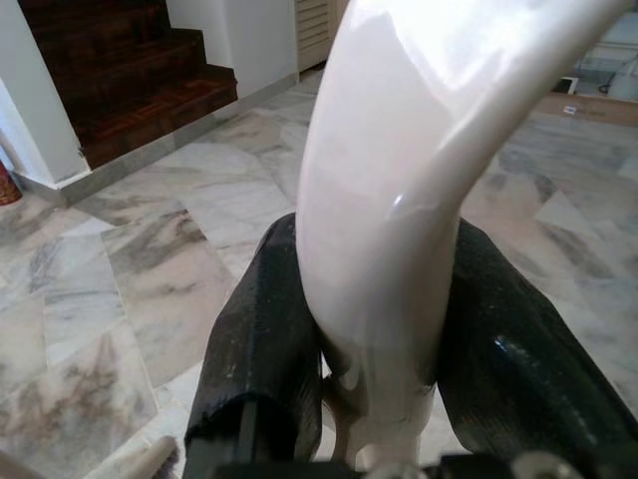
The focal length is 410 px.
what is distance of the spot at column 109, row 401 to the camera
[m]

about 0.911 m

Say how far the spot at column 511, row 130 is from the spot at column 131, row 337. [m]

about 1.138 m

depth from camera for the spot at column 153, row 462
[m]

about 0.803 m

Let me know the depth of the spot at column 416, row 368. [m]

about 0.066 m

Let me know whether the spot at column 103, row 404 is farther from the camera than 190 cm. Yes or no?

no

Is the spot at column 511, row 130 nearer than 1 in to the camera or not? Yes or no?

no

